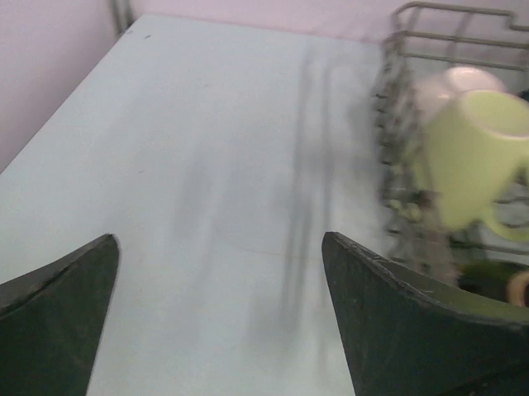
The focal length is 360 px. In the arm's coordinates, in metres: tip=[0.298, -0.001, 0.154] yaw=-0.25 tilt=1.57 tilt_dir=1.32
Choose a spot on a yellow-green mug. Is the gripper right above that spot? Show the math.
Yellow-green mug: pixel (478, 152)
Going straight down, the gripper lands at: (219, 349)
Offset right in the picture ≈ 0.187 m
Offset up in the picture ≈ 0.107 m
Picture right, in the arm's axes = (cos(yaw), sin(yaw)) = (cos(-0.25), sin(-0.25)) = (0.969, -0.247)
Picture up, in the arm's axes = (-sin(yaw), cos(yaw)) = (0.247, 0.969)
Move = offset right · picture right + offset up · picture up = 0.187 · (0.969, -0.247) + 0.107 · (0.247, 0.969) = (0.208, 0.057) m
Target = tip + move = (0.298, -0.001) + (0.208, 0.057) = (0.506, 0.056) m
Length of the move = √(0.208² + 0.057²) = 0.216 m
Lined up (within 0.02 m)? 0.216 ≥ 0.02, so no
